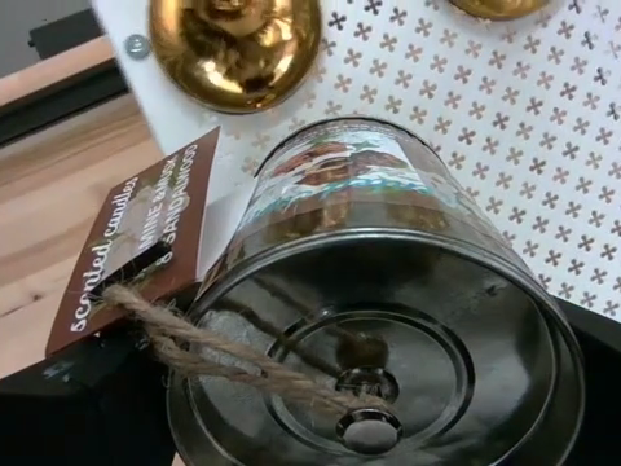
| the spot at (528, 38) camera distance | 177 millimeters. |
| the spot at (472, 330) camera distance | 72 millimeters. |
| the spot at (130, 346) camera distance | 72 millimeters. |
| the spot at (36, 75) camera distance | 300 millimeters. |
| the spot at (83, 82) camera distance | 301 millimeters. |
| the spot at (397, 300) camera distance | 70 millimeters. |
